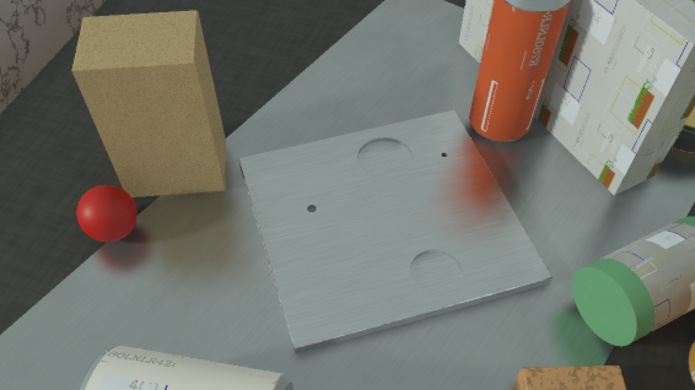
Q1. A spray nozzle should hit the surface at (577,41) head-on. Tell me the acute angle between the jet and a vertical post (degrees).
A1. 90

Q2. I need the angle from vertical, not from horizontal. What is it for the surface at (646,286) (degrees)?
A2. 71

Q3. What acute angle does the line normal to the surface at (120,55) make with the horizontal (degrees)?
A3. 90

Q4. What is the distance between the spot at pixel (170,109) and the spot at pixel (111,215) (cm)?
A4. 8.8

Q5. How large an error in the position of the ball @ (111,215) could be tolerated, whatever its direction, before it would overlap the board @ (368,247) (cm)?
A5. 8.6

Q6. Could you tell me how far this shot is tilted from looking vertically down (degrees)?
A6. 40

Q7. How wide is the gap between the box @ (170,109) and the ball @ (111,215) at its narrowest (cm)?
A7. 1.1

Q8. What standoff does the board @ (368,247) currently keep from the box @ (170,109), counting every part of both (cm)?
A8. 1.2

